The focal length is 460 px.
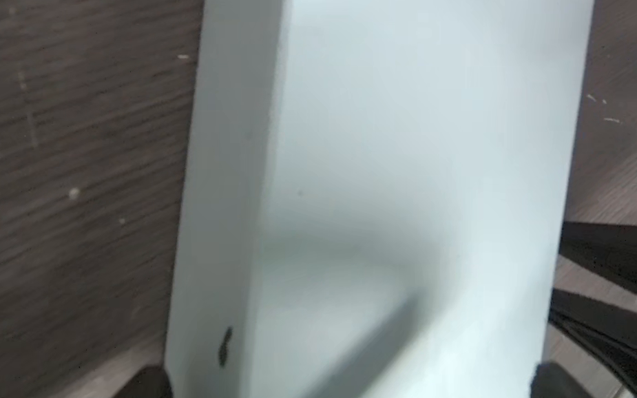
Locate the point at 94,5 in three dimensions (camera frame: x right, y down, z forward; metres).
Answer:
(-0.048, -0.039, 0.097)

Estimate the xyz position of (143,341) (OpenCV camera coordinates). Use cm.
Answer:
(-4.2, 3.1, 12.1)

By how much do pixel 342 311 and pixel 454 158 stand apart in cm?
4.1

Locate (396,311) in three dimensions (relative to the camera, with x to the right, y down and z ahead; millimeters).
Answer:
(18, 22, 106)

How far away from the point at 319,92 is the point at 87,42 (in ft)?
0.175

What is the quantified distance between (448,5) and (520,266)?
71 millimetres

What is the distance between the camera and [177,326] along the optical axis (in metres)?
0.116

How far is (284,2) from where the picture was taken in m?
0.078

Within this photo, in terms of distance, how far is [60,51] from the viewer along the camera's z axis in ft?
0.317

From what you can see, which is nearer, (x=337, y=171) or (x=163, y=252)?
(x=337, y=171)

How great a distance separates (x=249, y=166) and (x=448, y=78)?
48 mm

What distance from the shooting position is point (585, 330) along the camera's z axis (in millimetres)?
151

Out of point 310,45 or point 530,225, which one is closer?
point 310,45

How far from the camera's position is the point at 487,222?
4.63 inches

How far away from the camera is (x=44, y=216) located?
0.339ft

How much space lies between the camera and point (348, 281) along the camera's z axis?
0.096m

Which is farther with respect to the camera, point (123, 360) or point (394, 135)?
point (123, 360)

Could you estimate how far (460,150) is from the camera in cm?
10.7

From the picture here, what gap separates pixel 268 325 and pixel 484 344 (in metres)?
0.067

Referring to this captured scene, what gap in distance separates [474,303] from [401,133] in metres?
0.050

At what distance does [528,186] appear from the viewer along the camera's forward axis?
0.125 meters
